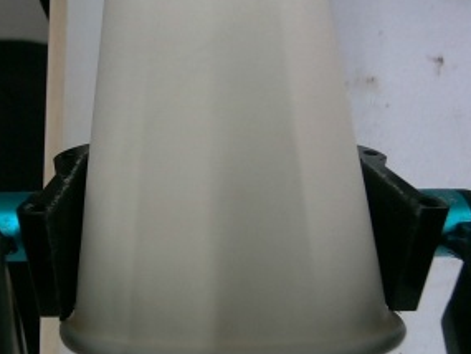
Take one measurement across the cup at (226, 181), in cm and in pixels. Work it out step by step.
Actual size ~ 6.4 cm
Edges: (88, 181), (362, 181)
Size in the image = 362 - 88 = 274 px
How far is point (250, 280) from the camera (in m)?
0.068
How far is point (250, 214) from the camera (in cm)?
7.2
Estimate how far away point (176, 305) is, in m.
0.068
